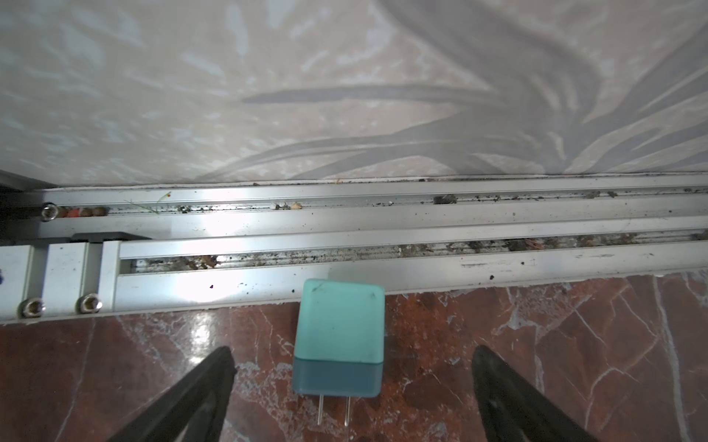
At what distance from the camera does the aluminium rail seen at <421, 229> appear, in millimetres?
Around 167 mm
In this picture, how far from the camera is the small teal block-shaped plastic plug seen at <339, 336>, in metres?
Around 0.114 m
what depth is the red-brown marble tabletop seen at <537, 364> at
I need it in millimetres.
Around 146 mm
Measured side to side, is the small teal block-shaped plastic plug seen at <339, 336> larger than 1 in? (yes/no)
Yes
